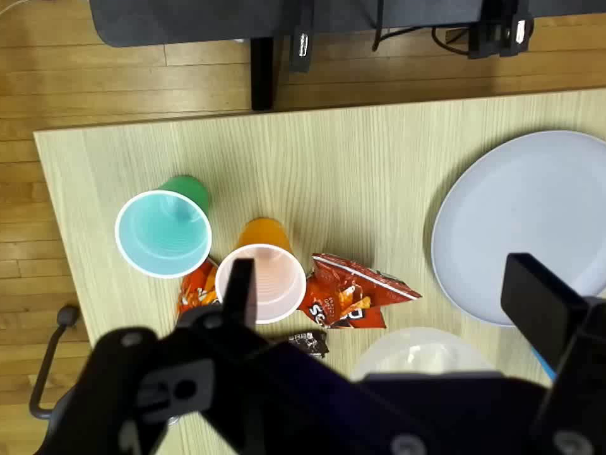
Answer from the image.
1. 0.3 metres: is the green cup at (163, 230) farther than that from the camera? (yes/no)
yes
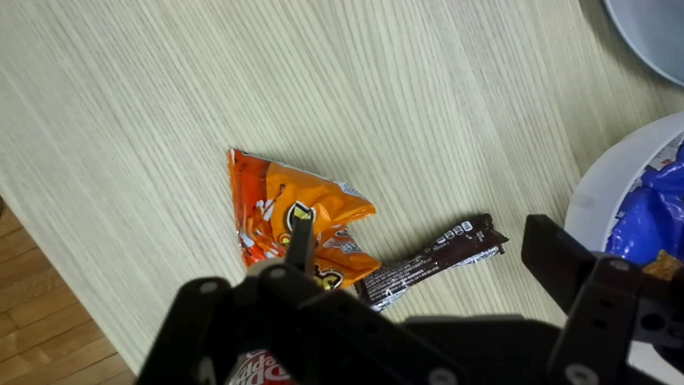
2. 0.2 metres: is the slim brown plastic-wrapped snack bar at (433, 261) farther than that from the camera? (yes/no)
yes
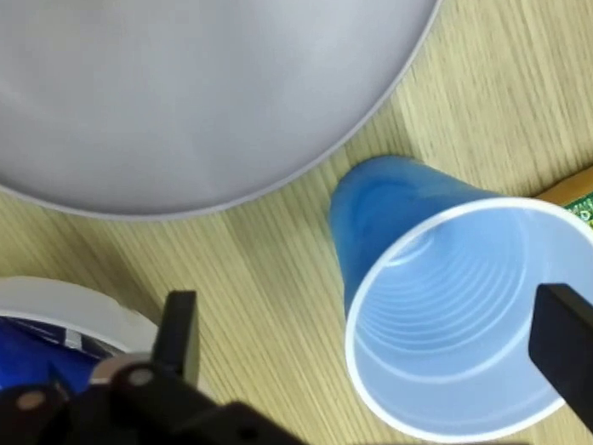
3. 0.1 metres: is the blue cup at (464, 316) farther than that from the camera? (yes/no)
yes
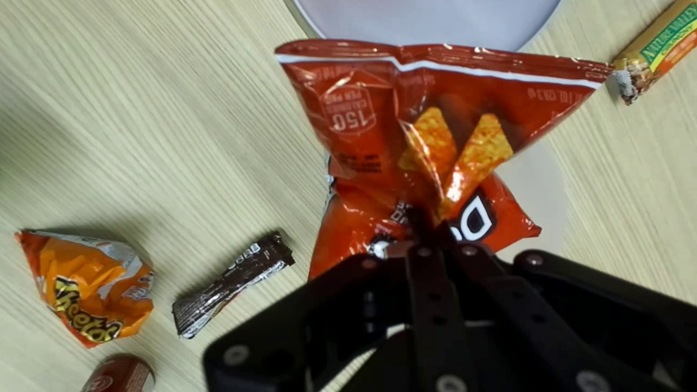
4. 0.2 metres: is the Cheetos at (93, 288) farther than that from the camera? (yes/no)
yes
